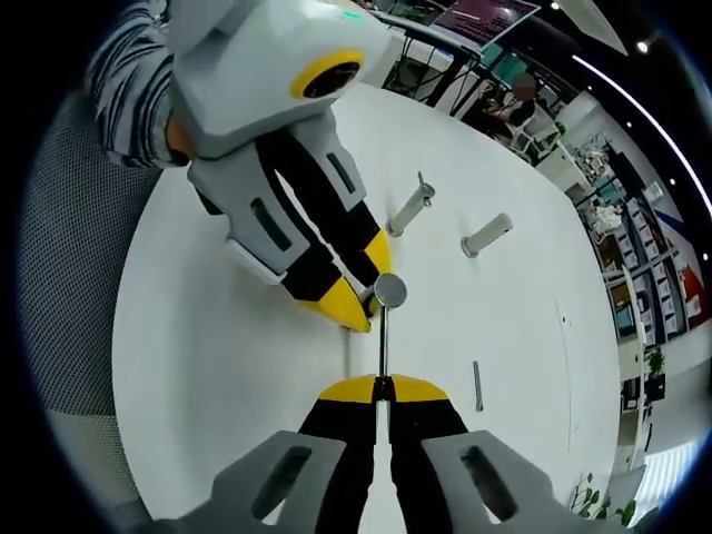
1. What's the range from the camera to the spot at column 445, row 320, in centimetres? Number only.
21.1
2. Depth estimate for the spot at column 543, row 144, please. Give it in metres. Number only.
2.291
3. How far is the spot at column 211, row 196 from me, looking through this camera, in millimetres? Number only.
73
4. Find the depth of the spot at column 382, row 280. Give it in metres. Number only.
0.127
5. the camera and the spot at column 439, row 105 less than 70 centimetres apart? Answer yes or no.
no
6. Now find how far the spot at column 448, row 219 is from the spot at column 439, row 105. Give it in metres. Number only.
1.905
